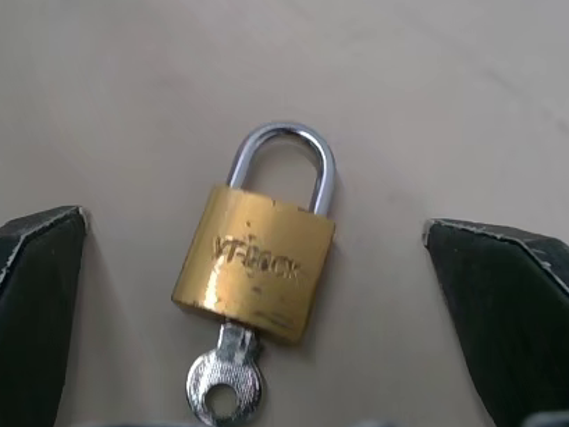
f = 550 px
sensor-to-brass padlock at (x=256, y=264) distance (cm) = 9.3
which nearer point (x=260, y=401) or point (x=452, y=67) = point (x=260, y=401)
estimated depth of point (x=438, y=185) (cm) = 11.3
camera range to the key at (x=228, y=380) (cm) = 9.3
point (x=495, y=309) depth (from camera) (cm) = 8.3
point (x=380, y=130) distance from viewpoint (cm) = 11.6
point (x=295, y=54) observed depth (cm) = 12.2
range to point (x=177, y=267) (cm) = 10.1
